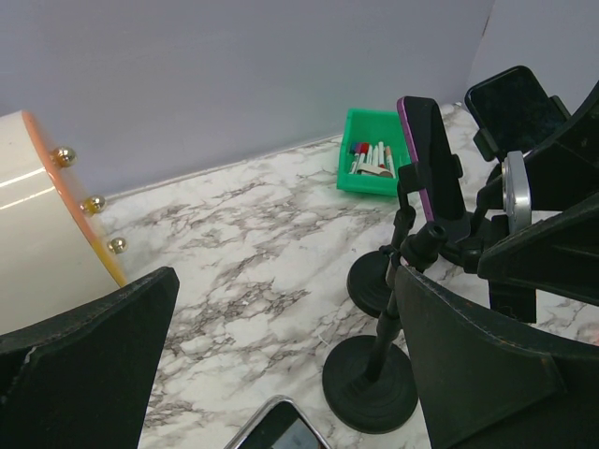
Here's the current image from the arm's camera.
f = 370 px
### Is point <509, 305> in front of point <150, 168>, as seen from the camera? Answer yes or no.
yes

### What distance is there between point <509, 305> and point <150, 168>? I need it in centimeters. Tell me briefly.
About 62.9 cm.

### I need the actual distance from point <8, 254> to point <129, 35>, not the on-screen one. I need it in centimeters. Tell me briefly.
Around 36.0 cm, point to point.

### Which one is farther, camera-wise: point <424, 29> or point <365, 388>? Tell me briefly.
I'd go with point <424, 29>.

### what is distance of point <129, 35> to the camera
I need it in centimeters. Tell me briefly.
51.8 cm or so.

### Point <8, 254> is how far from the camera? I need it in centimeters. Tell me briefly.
31.9 cm.

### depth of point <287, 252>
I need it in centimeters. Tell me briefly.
That's 57.3 cm.

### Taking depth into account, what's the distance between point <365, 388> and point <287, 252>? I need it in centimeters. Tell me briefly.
The distance is about 23.5 cm.

